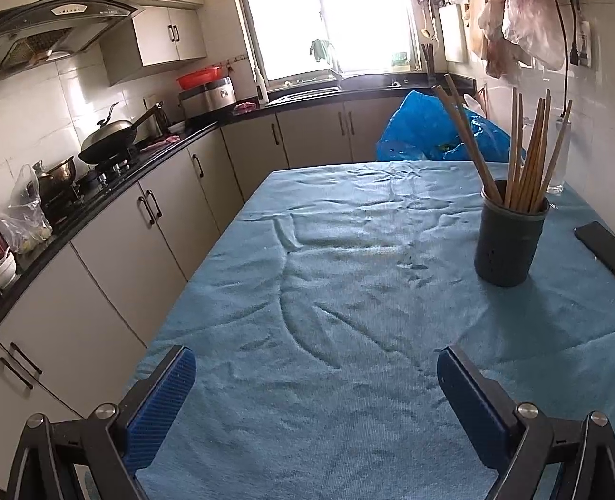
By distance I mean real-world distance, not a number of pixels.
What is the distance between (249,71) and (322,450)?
7.237 feet

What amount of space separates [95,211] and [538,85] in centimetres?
148.4

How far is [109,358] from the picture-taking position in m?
0.788

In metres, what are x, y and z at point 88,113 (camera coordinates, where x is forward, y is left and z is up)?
(1.140, 1.209, 0.765)

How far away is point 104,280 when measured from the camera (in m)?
0.812

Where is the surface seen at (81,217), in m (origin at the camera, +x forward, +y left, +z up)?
(0.740, 0.739, 0.116)

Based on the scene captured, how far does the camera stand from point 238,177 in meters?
1.759

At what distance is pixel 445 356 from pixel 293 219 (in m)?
0.411

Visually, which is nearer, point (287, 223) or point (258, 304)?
point (258, 304)

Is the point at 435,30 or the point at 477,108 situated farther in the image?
the point at 435,30

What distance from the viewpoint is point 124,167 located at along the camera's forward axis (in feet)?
3.578

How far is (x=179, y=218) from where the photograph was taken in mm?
1233

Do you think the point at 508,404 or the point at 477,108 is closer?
the point at 508,404

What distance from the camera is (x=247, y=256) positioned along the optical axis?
1.404ft

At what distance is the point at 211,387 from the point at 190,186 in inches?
48.76

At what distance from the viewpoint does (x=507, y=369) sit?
0.205m

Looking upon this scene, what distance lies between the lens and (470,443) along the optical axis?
0.535 feet
